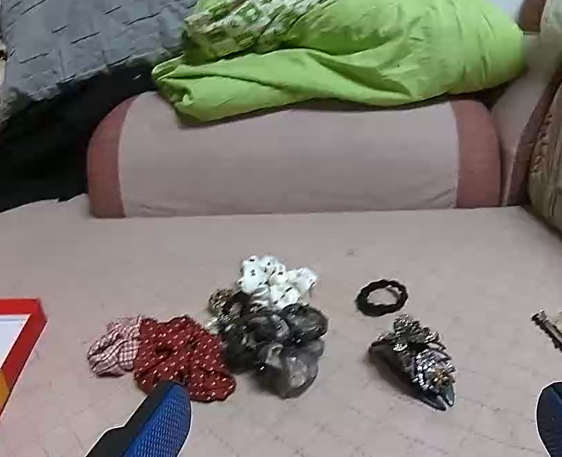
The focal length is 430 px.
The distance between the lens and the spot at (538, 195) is 66.6 cm.
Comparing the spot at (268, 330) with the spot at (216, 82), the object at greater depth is the spot at (216, 82).
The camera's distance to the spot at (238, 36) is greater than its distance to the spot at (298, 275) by 25.1 cm.
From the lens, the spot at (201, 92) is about 70.3 cm away.
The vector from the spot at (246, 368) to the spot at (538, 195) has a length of 60.6 cm.
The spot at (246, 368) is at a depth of 38.6 cm.
